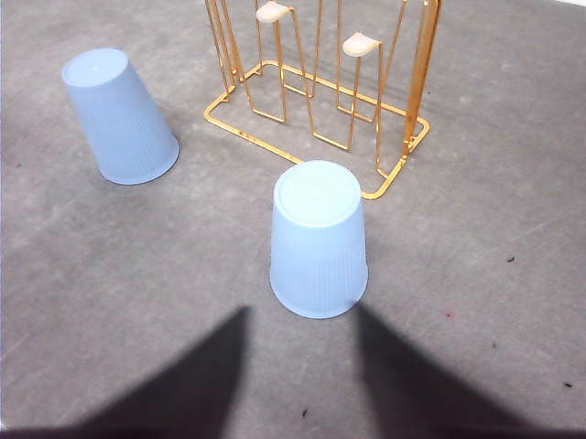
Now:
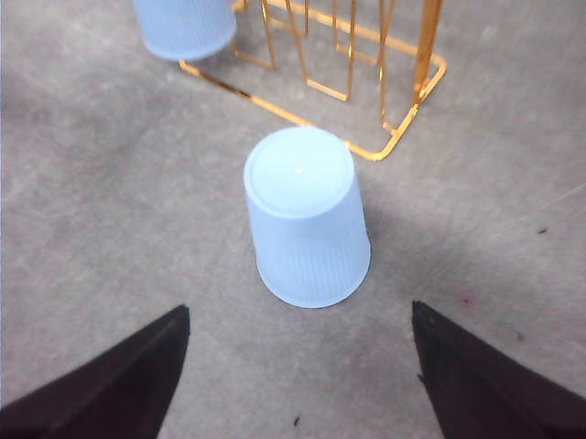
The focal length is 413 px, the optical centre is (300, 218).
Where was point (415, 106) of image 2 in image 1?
[403, 157]
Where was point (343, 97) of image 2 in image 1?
[344, 147]
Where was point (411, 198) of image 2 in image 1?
[401, 230]
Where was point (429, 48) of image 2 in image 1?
[416, 111]
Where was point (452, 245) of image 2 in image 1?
[437, 269]
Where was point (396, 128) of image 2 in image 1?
[388, 174]
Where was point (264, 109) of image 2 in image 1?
[276, 154]
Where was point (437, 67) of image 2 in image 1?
[422, 126]
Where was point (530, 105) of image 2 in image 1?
[498, 159]
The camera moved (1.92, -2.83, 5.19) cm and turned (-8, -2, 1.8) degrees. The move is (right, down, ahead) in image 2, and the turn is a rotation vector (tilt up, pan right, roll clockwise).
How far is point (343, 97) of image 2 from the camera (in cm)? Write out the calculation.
Same point in image 1: (344, 147)
Lens distortion: small
Corrected for the turn = (344, 147) rotated by (8, 2, -1.8) degrees = (357, 84)
Disparity in x = 357 − 343 = 14 px
Pixels from centre = 357 − 300 = 57 px
Depth = (focal length × move right − pixels from centre × move ahead) / disparity = (413 × 1.92 − 57 × 5.19) / 14 = (792.96 − 295.83) / 14 = 497.13 / 14 = 35.5 cm
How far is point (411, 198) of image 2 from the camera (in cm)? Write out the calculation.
Same point in image 1: (401, 230)
Lens distortion: small
Corrected for the turn = (401, 230) rotated by (8, 2, -1.8) degrees = (417, 169)
Disparity in y = 169 − 198 = -29 px
Pixels from centre = 169 − 218 = -49 px
Depth = (focal length × move down − pixels from centre × move ahead) / disparity = (413 × (-2.83) − (-49) × 5.19) / (-29) = (-1168.79 − (-254.31)) / (-29) = -914.48 / (-29) = 31.5 cm
